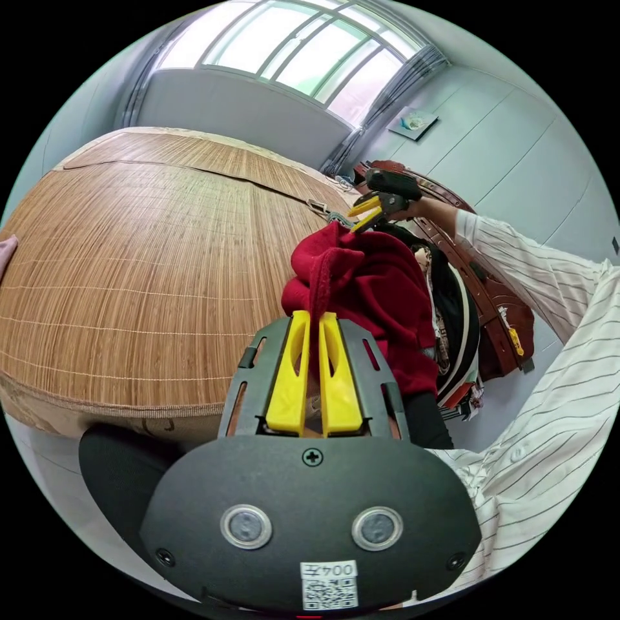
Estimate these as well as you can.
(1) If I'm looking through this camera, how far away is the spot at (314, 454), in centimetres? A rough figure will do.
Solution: 5
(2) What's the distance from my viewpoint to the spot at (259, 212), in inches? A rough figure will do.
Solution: 22
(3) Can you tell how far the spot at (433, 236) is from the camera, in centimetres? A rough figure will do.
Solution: 114
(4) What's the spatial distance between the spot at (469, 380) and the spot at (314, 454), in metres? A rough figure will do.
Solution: 1.09
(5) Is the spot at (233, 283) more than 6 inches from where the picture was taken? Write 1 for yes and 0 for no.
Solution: 1
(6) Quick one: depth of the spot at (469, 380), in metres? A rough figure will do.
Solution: 0.70
